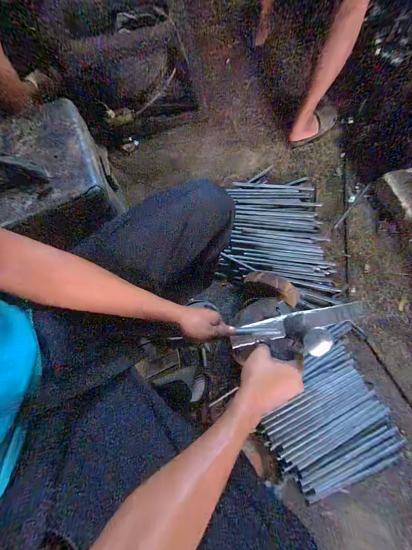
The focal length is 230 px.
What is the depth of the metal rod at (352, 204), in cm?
94.6
